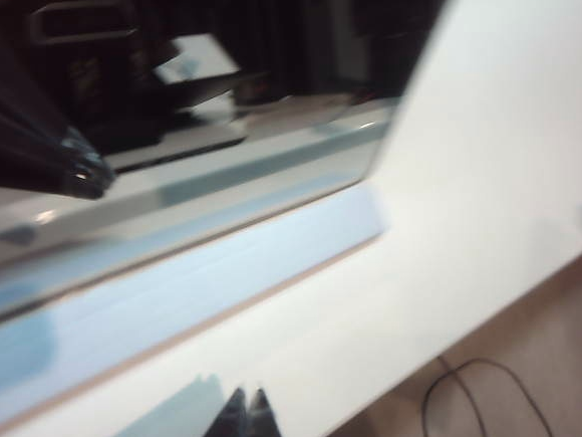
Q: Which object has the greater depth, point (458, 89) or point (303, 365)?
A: Point (458, 89)
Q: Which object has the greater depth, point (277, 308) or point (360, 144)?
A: Point (360, 144)
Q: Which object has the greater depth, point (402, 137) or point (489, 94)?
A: Point (489, 94)
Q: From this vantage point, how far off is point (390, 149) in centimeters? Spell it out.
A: Twenty centimetres
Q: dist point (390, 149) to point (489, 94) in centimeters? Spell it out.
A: Eight centimetres
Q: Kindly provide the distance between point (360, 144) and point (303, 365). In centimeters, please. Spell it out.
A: Ten centimetres
